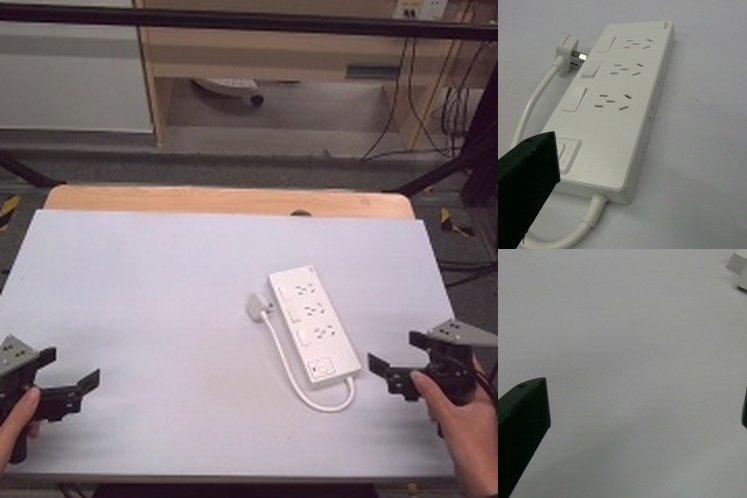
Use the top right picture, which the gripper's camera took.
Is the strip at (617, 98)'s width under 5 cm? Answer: no
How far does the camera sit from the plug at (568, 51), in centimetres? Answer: 25.3 cm.
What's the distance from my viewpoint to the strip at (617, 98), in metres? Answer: Roughly 0.199 m from the viewpoint.
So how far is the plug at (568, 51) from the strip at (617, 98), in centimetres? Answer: ~10.1 cm
